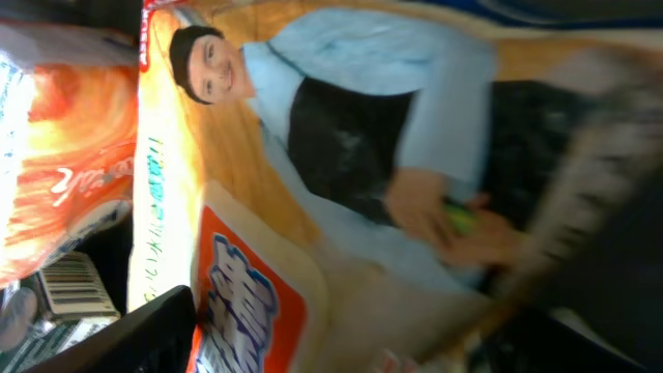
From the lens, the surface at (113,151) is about 10.1 centimeters away.
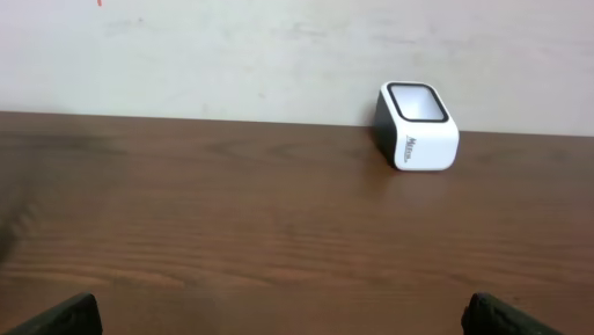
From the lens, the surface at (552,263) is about 38.3 centimeters away.
